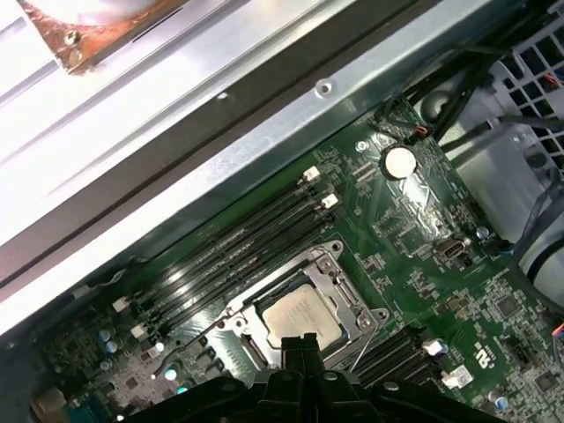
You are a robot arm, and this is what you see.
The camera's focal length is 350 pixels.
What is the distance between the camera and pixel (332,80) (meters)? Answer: approx. 0.086 m
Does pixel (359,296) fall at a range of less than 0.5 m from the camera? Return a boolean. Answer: true
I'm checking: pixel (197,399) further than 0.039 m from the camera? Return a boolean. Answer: true
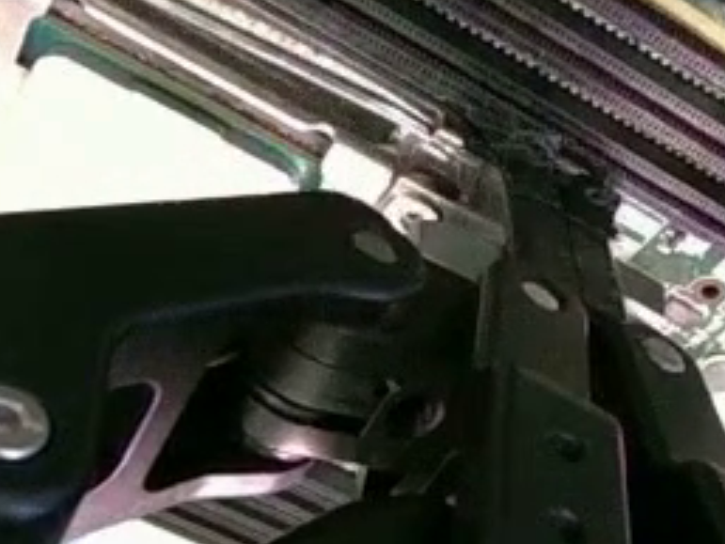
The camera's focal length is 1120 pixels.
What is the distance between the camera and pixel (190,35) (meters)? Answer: approx. 0.146 m
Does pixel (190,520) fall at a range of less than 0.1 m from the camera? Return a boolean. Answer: false
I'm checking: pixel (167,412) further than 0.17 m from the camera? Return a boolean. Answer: false
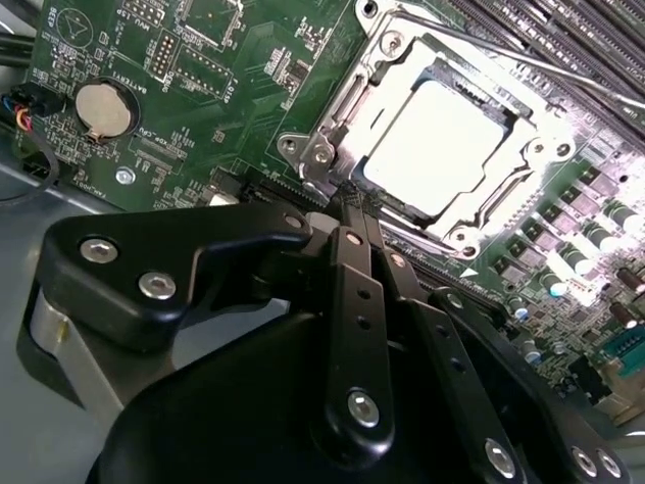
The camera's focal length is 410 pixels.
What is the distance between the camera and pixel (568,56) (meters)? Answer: approx. 0.142 m
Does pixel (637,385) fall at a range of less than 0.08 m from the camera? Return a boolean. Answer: false
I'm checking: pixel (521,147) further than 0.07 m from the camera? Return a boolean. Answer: true
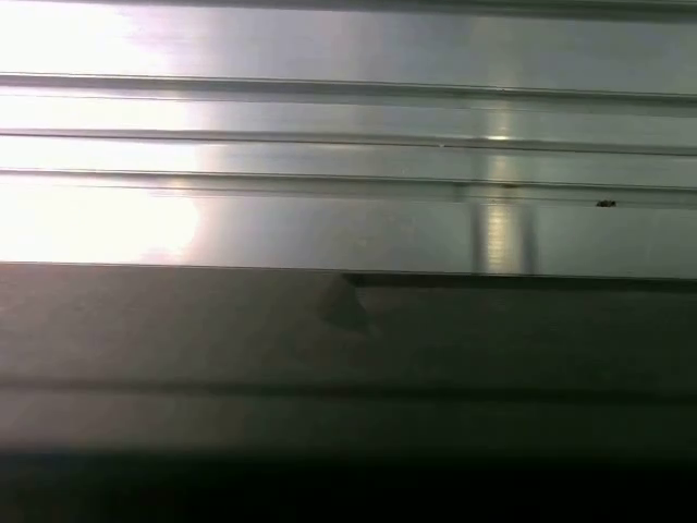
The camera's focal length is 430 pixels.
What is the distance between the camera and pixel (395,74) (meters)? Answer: approx. 0.194 m
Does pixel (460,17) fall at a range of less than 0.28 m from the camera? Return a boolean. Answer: true
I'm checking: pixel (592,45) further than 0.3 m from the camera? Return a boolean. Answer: false
